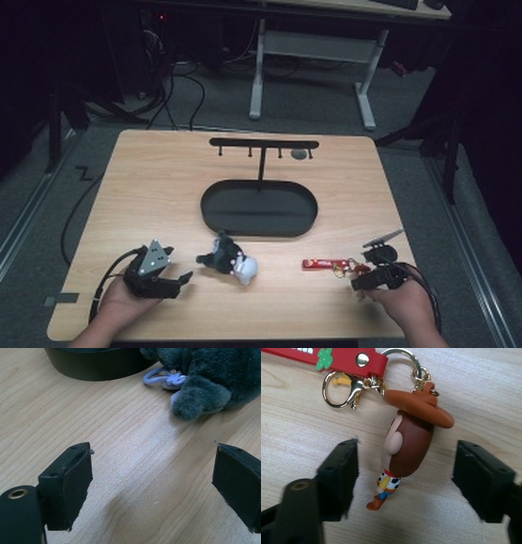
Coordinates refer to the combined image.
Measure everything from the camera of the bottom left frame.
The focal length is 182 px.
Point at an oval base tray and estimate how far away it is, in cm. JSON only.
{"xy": [92, 359], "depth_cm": 16.8}
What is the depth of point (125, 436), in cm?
14.6
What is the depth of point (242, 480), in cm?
7.2
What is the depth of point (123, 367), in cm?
17.7
